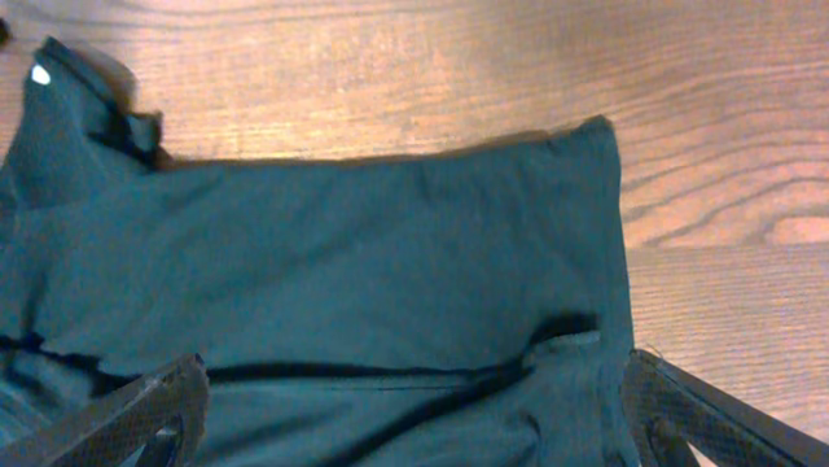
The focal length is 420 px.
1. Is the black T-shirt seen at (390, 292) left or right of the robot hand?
Left, that's it.
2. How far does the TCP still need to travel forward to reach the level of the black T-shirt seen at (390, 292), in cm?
21 cm ahead.
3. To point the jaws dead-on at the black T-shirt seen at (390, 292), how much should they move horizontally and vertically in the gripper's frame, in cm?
Move 2 cm left and 11 cm down.
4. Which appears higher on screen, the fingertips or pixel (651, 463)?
The fingertips are higher in the frame.
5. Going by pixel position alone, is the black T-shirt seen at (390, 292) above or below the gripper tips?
In the image, the black T-shirt seen at (390, 292) is above the gripper tips.
